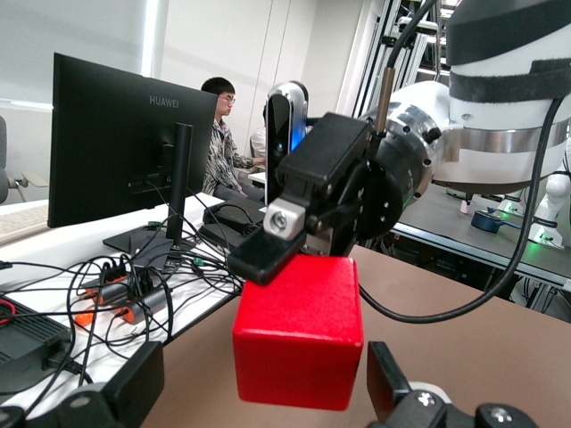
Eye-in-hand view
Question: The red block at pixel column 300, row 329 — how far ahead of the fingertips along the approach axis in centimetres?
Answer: 0.7 centimetres

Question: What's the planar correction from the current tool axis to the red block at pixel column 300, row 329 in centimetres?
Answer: 1.6 centimetres to the right; 0.6 centimetres up

